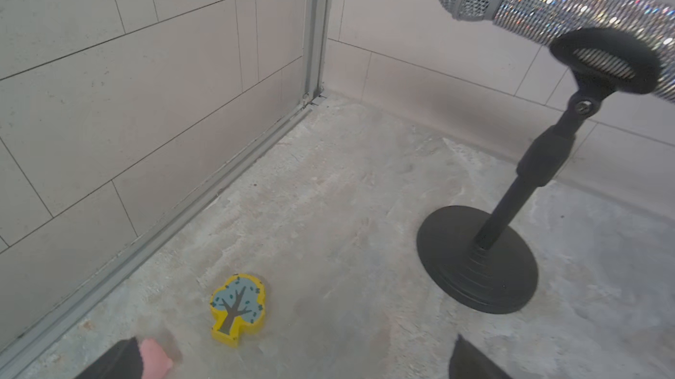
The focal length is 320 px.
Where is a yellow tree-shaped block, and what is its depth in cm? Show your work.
Location: (236, 309)
Opposite edges: (211, 310), (266, 310)
Size in pixels = 266 − 211 = 55 px
Real size ≈ 4.6 cm
Depth = focal length × real size / size in pixels = 320 × 4.6 / 55 = 26.8 cm
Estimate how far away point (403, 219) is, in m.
0.36
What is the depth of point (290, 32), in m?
0.44
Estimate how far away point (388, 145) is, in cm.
45.6
